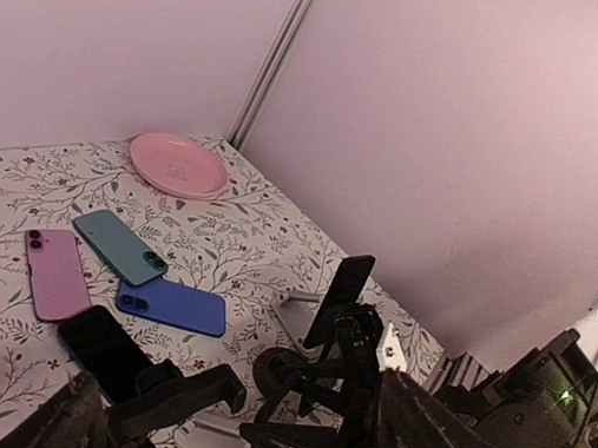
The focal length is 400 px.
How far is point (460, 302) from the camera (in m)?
0.685
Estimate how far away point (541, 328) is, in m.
0.575
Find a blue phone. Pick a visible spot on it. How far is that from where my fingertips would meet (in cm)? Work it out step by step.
Where the fingertips would meet: pixel (241, 396), depth ≈ 9.4 cm
Blue phone: pixel (177, 304), depth ≈ 50.9 cm
Forward = object depth - fingertip depth = 50.9 - 9.4 = 41.5 cm
Right of the fingertips ≈ -8.2 cm
Down from the fingertips ≈ 9.5 cm
Straight-line distance = √(forward² + right² + down²) = √(41.5² + (-8.2)² + 9.5²) = 43.4 cm
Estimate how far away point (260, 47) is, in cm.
86.7
